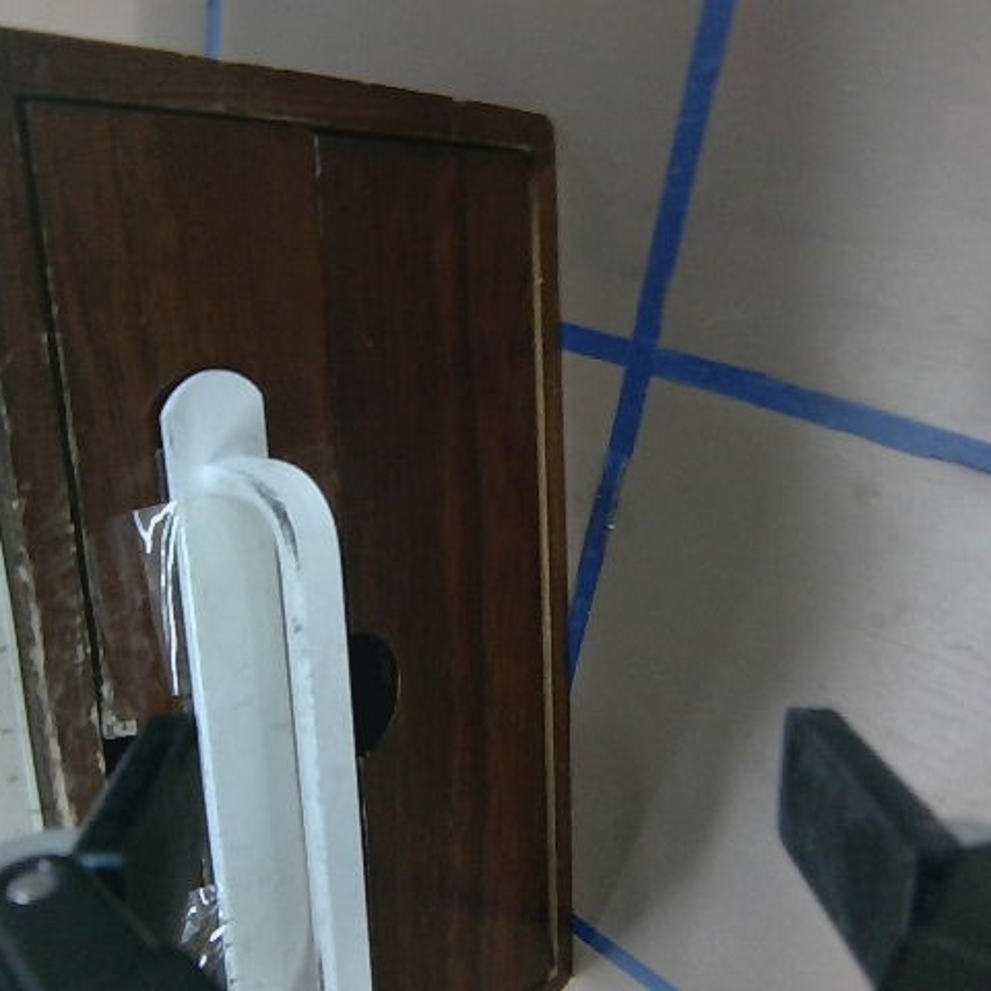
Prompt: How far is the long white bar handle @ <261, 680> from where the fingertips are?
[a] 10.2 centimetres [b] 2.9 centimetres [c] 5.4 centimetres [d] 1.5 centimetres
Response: a

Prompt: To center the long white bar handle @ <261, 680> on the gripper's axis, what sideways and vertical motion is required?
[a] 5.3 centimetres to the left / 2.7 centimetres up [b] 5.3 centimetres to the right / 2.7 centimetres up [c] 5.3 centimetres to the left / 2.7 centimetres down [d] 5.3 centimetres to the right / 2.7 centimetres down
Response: c

